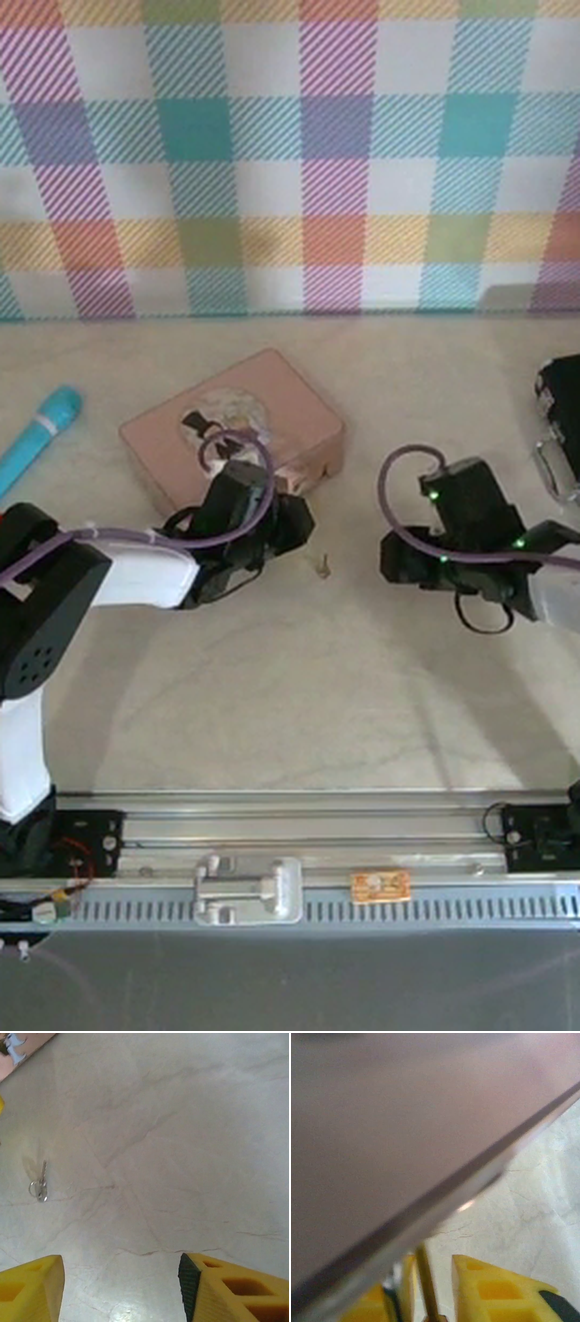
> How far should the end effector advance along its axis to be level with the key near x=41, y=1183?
10.8cm
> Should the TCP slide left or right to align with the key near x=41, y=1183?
left
